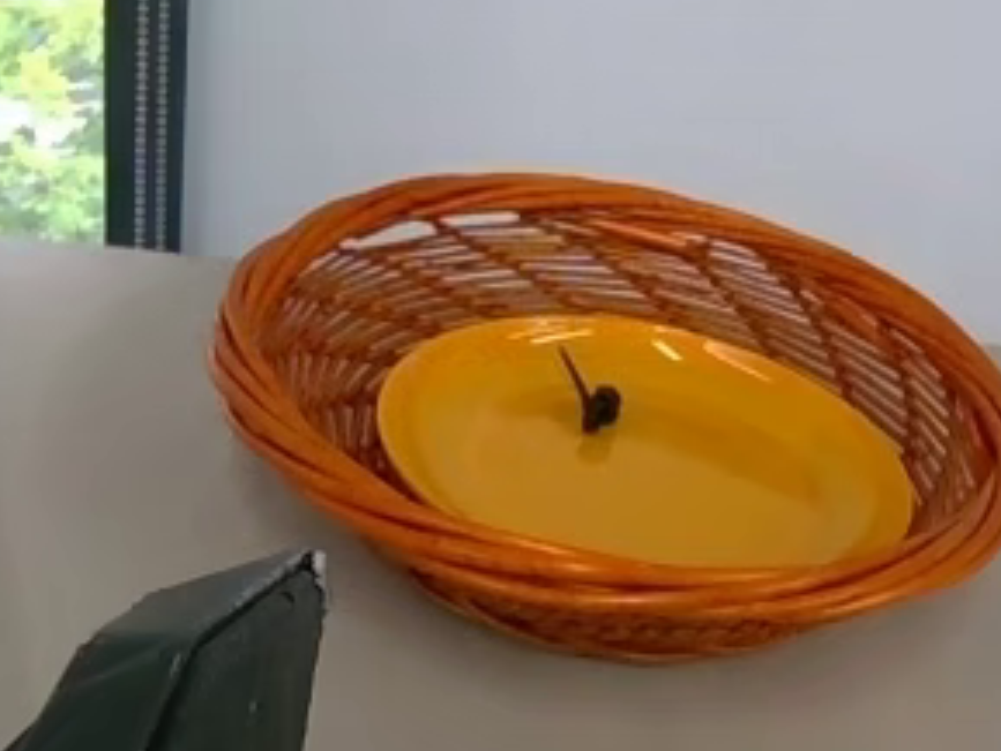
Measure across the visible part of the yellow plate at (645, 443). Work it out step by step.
Real size ≈ 18.4 cm
Opposite edges: (383, 398), (912, 489)
Size in pixels = √((912 - 383)² + (489 - 398)²) = 537 px
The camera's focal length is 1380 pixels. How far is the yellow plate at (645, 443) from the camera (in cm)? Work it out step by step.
Distance from the camera = focal length · real size / size in pixels = 1380 · 18.4 / 537 = 47.3 cm
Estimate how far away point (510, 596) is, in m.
0.373
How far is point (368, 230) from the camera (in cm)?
48.6
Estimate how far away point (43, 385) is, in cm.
49.0
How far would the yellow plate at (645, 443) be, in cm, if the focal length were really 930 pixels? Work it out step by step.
Distance from the camera = focal length · real size / size in pixels = 930 · 18.4 / 537 = 31.9 cm
